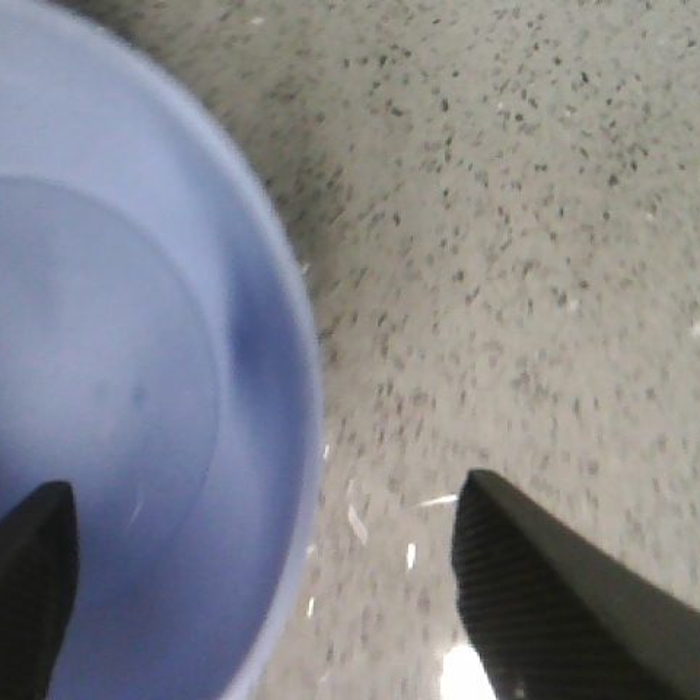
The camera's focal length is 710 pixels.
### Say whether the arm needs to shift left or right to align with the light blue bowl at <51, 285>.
left

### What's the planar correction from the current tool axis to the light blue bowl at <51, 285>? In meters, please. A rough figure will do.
left: 0.05 meters and up: 0.02 meters

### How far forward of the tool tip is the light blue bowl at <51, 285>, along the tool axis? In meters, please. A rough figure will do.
0.07 meters

